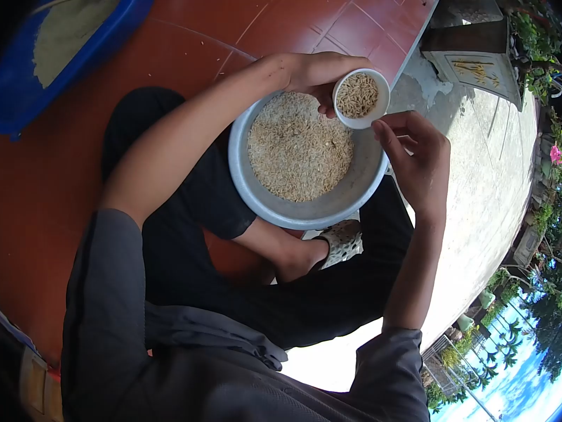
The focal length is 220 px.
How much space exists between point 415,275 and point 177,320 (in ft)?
1.341

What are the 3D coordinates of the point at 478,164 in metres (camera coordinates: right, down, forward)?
(1.490, -0.372, 1.090)

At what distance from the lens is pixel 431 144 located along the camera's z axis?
0.185 meters

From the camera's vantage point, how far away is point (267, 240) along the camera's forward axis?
42.4 cm

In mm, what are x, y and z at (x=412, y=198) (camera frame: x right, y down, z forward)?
(151, -15, 216)

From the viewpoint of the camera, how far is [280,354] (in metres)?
0.415

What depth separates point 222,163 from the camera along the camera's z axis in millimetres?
312

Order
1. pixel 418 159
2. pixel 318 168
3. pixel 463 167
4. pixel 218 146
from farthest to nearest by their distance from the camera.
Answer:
pixel 463 167 > pixel 318 168 > pixel 218 146 > pixel 418 159

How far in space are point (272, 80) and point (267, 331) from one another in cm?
45.5

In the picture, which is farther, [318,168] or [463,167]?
[463,167]

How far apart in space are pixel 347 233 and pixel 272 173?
311 millimetres

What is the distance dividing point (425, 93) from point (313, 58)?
0.899 m

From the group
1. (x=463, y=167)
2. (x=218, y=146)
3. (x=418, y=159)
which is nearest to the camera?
(x=418, y=159)

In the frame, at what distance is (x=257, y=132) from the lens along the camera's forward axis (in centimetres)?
35.8

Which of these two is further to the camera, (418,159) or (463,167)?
(463,167)

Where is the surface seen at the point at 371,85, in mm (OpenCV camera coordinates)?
(118, -168, 234)

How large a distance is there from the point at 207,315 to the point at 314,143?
0.386 metres

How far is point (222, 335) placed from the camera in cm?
35.1

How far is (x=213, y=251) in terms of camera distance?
0.452 m

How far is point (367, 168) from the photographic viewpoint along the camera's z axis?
414 mm

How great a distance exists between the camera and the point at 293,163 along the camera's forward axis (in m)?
0.398

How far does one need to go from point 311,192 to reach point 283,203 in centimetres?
6.5
